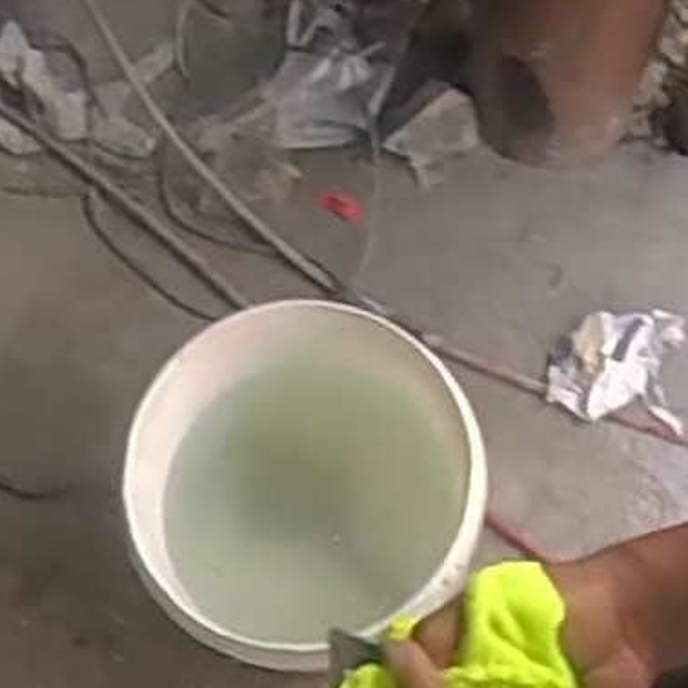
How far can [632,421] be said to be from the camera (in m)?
1.481

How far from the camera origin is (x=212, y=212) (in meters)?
1.590

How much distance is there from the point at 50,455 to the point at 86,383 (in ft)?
0.320

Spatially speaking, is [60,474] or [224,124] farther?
[224,124]

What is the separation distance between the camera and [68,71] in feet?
5.706

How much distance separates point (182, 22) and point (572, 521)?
33.99 inches

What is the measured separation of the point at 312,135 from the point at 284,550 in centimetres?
58.1

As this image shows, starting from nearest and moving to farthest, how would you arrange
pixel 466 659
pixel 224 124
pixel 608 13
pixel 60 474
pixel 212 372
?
1. pixel 466 659
2. pixel 212 372
3. pixel 608 13
4. pixel 60 474
5. pixel 224 124

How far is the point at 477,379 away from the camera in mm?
1488

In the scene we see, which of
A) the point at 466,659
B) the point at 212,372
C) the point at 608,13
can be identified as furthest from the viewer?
the point at 608,13

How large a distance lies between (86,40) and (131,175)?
0.227 metres

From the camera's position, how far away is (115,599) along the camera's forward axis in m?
1.437

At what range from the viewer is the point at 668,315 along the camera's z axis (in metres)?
1.492

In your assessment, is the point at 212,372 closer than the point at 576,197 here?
Yes

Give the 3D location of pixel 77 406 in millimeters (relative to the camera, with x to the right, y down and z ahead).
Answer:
(-317, 74, 1512)

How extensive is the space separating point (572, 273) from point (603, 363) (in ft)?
0.438

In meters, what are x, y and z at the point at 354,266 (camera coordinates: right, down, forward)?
(0.012, -0.096, 1.553)

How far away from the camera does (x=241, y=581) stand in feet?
4.336

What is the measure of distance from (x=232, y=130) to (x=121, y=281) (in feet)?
0.816

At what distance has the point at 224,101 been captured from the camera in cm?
170.1

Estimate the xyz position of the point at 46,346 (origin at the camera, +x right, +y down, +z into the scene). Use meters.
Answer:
(-0.363, 0.003, 1.547)

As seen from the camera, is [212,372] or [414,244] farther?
[414,244]

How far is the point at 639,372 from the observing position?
1.484 m
